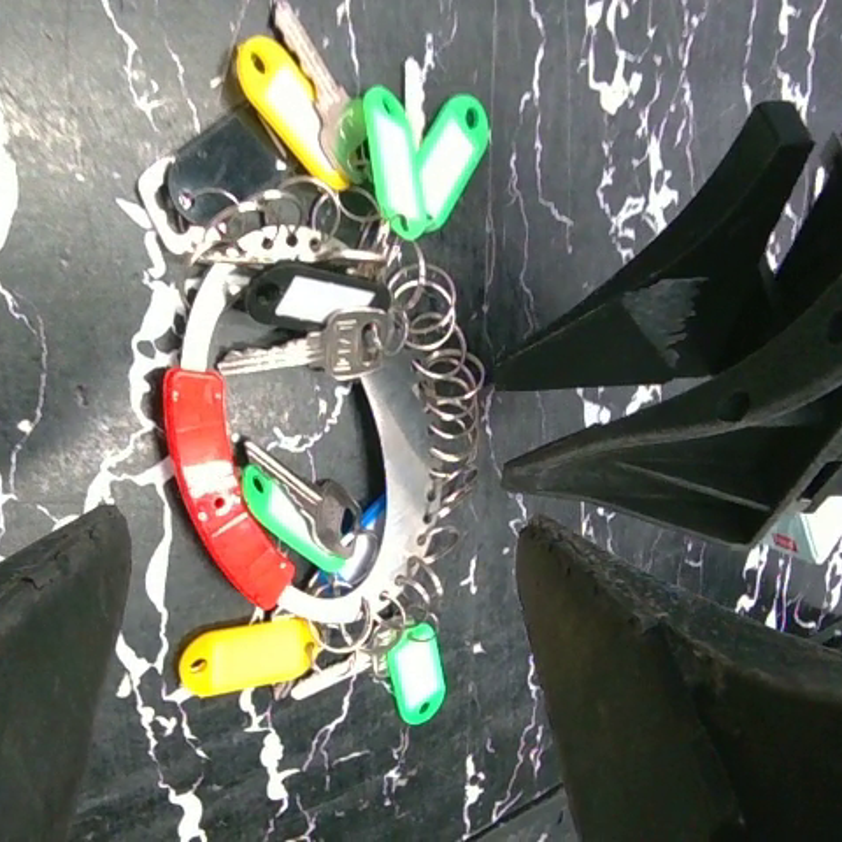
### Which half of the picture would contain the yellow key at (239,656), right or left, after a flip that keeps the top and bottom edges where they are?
right

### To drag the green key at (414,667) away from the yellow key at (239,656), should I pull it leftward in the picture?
no

